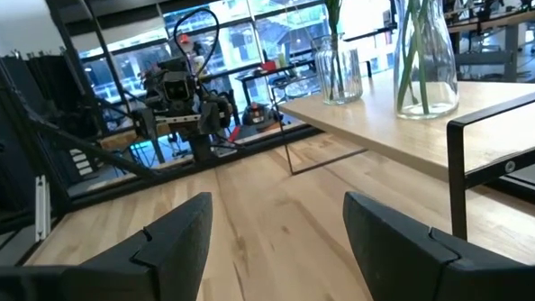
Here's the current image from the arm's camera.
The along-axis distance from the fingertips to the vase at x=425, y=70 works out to 19.1 centimeters.
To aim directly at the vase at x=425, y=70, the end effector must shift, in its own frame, up.
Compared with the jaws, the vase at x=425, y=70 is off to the right.
